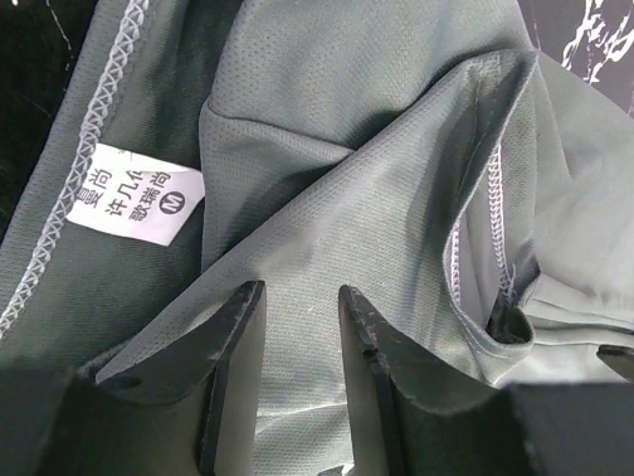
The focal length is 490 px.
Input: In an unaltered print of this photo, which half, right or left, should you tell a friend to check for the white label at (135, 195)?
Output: left
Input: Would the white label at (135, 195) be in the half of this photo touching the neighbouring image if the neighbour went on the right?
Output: no
